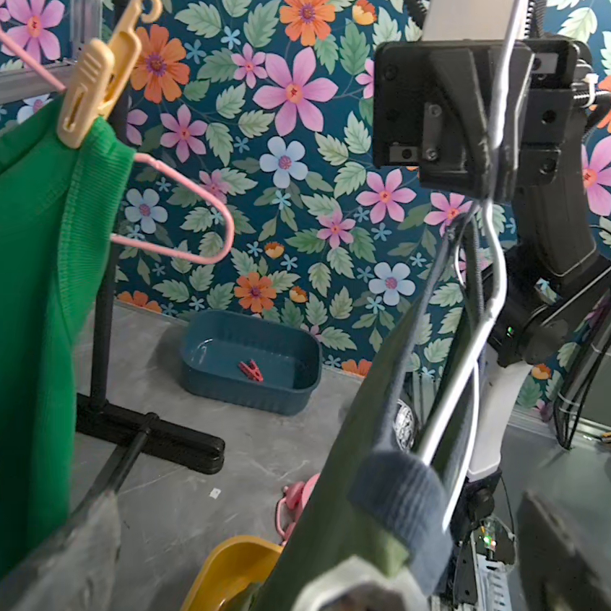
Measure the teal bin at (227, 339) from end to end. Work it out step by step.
Real span ≈ 26.0 cm
Opposite edges: (183, 346), (319, 377)
Span in pixels = √((319 − 183)² + (377 − 346)²) = 139 px
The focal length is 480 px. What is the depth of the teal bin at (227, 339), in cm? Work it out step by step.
Depth = focal length × real span ÷ span in pixels = 480 × 26.0 ÷ 139 = 89.8 cm
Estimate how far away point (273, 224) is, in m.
0.957
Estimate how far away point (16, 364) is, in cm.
28.0
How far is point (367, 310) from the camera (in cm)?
100.6
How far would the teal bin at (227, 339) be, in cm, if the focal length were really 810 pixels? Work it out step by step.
Depth = focal length × real span ÷ span in pixels = 810 × 26.0 ÷ 139 = 151.5 cm
